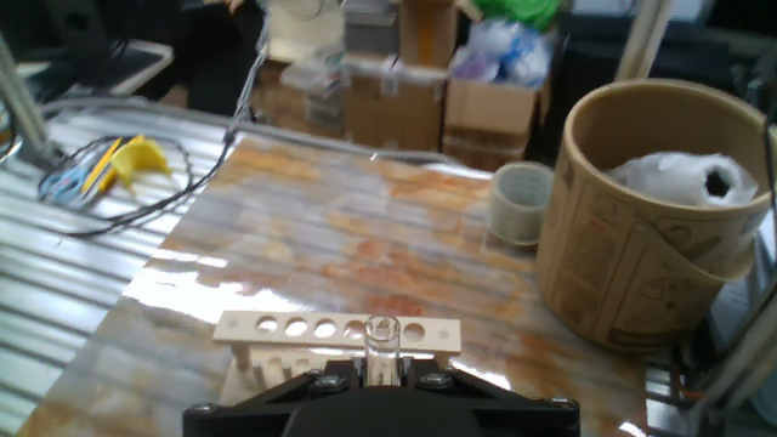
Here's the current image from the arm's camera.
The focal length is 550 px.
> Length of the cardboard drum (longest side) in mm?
It's about 292 mm long.
